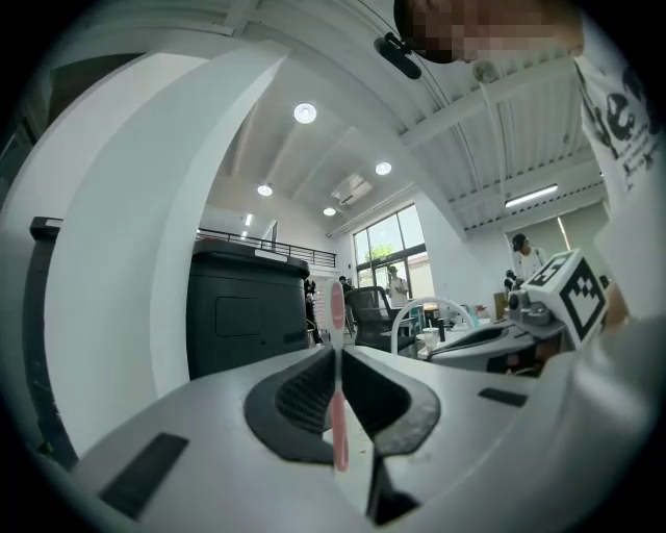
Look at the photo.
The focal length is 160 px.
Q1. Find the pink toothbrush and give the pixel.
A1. (337, 312)

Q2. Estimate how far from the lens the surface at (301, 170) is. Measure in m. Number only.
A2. 5.17

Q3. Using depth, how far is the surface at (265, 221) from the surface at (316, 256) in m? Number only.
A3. 2.68

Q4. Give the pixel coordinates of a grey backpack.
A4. Grey backpack not visible.

